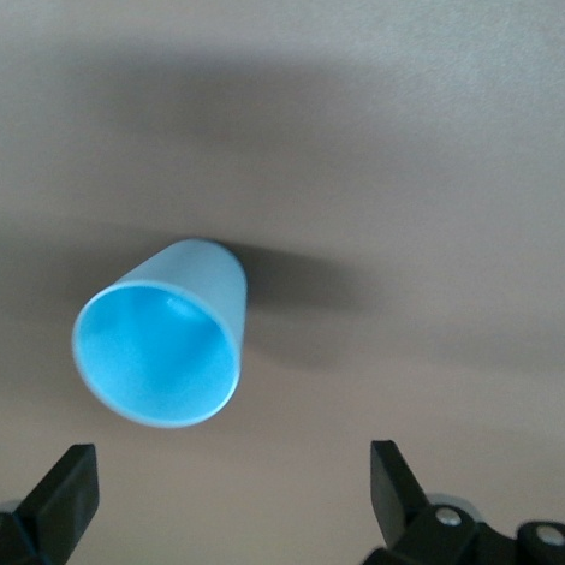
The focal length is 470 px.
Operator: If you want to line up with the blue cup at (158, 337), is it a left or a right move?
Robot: Left.
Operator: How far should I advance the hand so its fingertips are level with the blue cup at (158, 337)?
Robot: 11.3 centimeters.
